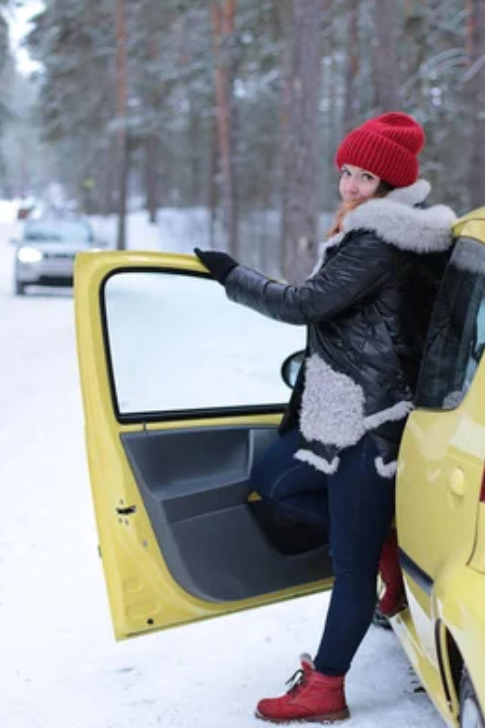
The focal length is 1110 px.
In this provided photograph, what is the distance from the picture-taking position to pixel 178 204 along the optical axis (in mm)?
65725

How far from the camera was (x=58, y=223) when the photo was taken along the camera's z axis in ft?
89.7

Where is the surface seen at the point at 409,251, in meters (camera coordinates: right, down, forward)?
(0.52, -0.35, 3.47)

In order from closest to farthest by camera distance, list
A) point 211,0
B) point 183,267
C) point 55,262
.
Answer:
point 183,267, point 55,262, point 211,0

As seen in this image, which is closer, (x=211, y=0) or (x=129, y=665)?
(x=129, y=665)

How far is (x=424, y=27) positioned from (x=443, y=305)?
2331 centimetres

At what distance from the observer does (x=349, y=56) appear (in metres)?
33.5

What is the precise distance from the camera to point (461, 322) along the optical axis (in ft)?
9.93

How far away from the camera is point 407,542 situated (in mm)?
3309

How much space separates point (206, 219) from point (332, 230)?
150ft

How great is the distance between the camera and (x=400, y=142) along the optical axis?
3643 mm

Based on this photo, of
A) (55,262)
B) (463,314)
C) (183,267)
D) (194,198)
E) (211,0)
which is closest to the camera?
(463,314)

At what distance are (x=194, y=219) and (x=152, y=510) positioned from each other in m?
44.9

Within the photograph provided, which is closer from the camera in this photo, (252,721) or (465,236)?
(465,236)

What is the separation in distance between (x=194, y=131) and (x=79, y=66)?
1140cm

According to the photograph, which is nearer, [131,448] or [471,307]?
[471,307]

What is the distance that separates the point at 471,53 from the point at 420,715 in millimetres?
19651

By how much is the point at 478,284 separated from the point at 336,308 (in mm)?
616

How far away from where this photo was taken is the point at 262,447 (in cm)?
429

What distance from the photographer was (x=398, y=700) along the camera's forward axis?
4001 millimetres

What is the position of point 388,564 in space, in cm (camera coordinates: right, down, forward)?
(53, 73, 399)

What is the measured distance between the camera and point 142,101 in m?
39.7

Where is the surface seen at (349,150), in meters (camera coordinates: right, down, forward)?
(0.35, -0.70, 3.65)
